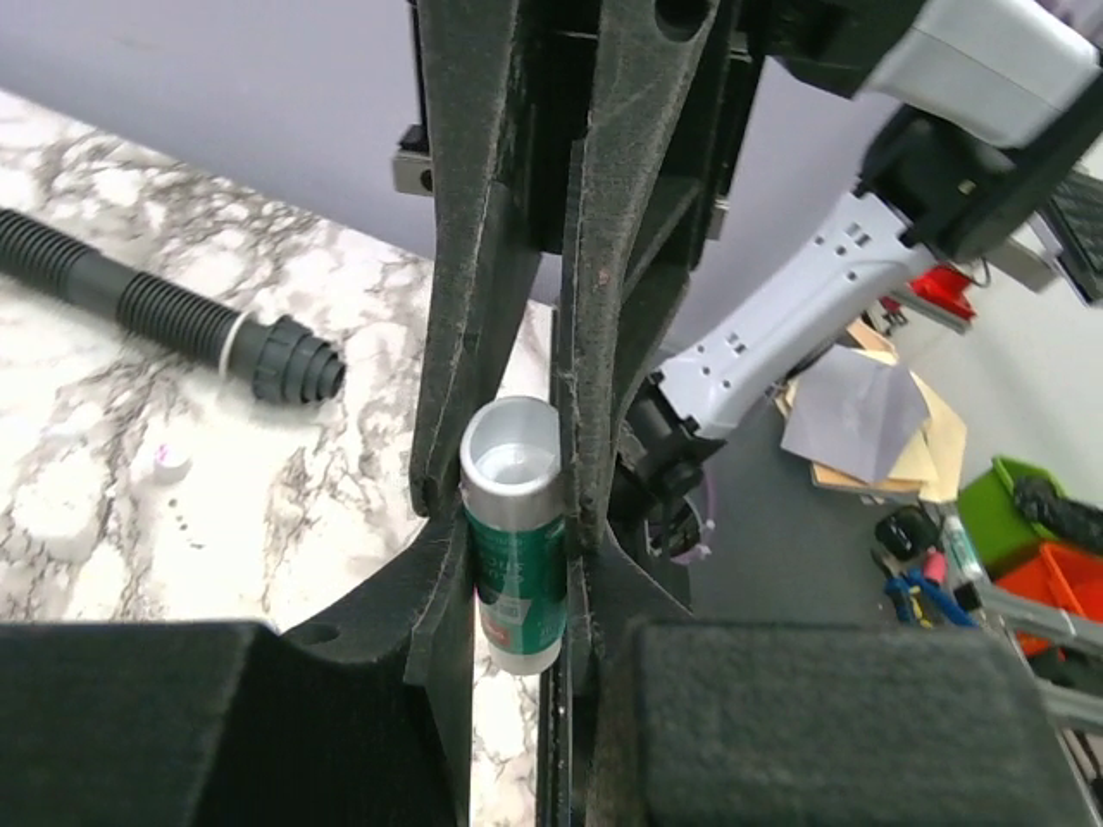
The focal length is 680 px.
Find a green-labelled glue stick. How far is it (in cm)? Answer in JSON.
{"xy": [510, 440], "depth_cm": 11.5}
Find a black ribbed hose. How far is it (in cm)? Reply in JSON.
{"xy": [285, 362], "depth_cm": 49.5}
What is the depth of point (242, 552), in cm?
45.2
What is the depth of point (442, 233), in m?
0.106
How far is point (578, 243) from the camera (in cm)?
10.5
